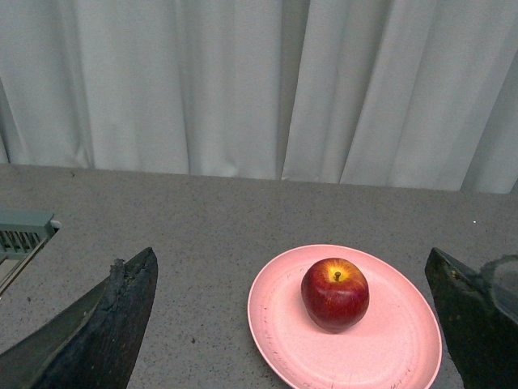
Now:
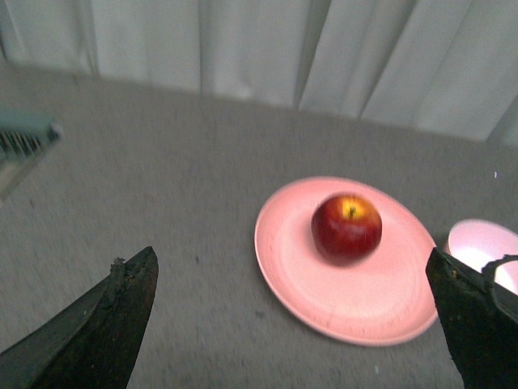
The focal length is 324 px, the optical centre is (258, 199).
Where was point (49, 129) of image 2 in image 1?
[49, 226]
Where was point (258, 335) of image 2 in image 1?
out of view
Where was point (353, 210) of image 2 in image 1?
[338, 274]
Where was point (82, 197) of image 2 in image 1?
[78, 288]
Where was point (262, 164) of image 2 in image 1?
[251, 237]
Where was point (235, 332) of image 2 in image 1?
out of view
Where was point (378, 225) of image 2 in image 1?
[364, 287]
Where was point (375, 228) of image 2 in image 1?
[362, 290]
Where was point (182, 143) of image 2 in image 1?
[174, 225]
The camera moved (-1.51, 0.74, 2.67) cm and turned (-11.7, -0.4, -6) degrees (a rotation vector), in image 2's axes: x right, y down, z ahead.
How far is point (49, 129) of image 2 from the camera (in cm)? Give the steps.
Match in image 1: (49, 226)
Lens distortion: small
With the camera's turn undone = (49, 226) rotated by (11.7, 0.4, 6) degrees = (52, 138)
Shift in y = 138 - 129 = 9 px, too small to triangulate
Estimated depth ~ 51.2 cm
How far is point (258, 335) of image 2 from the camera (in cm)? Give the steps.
Match in image 1: out of view, so can't triangulate
Estimated depth ~ 32.4 cm
